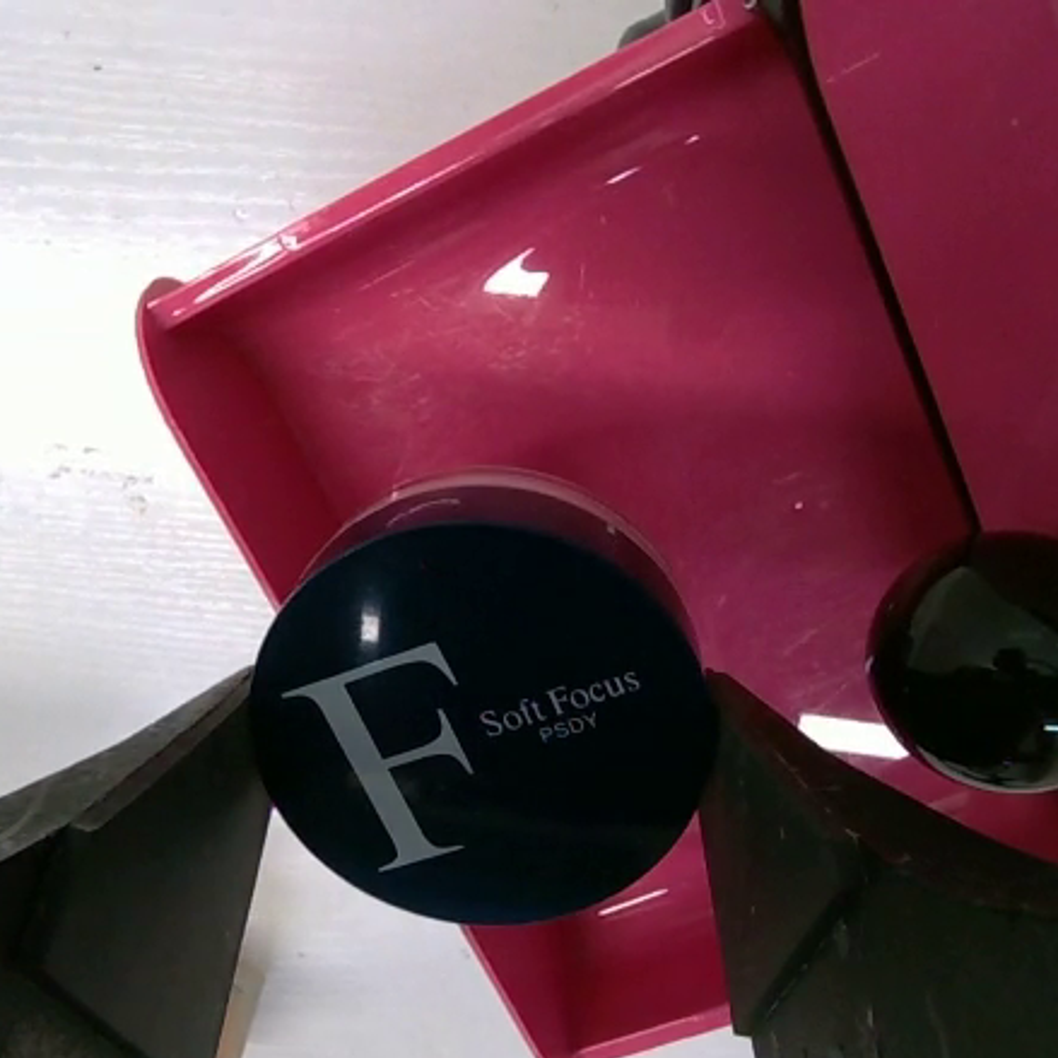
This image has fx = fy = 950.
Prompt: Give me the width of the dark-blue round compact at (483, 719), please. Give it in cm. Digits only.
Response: 6.3

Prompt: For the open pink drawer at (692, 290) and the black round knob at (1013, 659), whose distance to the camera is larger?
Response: open pink drawer

